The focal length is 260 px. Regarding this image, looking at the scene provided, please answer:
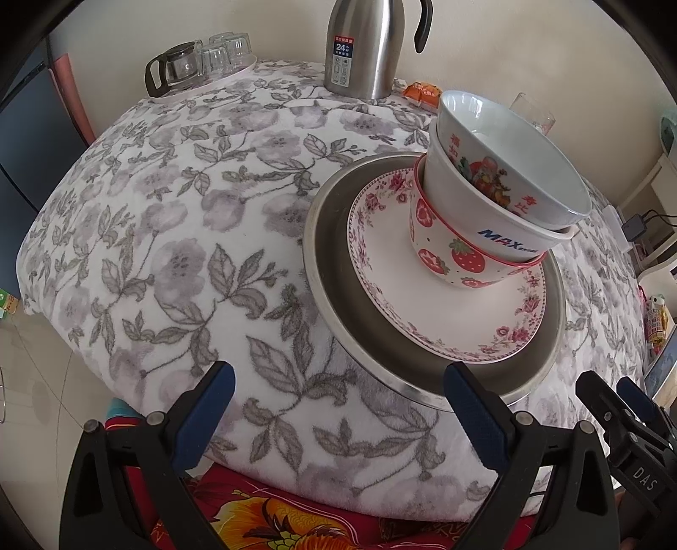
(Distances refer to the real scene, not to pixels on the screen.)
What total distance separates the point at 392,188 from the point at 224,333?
19.2 centimetres

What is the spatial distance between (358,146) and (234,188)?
16.5 centimetres

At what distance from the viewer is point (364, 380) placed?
193 millimetres

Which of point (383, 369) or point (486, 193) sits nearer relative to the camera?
point (486, 193)

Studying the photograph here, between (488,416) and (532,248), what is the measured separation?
10.4 cm

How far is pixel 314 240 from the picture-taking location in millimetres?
170

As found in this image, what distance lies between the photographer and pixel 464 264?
14.8 cm

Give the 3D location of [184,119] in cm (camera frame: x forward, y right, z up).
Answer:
(31.7, -26.4, 29.6)

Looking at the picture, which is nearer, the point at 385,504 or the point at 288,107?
the point at 385,504

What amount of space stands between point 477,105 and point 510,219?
0.10 metres

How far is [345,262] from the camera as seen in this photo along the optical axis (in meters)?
0.17

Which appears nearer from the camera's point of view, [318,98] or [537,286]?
[537,286]

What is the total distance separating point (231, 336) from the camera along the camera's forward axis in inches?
7.79

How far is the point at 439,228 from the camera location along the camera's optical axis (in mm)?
141

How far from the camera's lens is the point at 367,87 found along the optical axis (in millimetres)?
340

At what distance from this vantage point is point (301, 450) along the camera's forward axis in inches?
6.59

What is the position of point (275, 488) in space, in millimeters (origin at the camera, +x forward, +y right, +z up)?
(153, -48, -151)

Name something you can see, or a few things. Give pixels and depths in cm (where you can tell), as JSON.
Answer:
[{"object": "steel plate", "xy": [334, 236], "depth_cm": 17.5}, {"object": "steel thermos jug", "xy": [367, 47]}, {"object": "strawberry bowl", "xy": [448, 253], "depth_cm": 15.1}, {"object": "pink-flowered plate", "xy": [394, 292], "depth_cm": 18.3}, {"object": "pale bowl", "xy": [508, 157], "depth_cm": 14.0}, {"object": "white MAX bowl", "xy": [504, 236], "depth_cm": 11.6}]
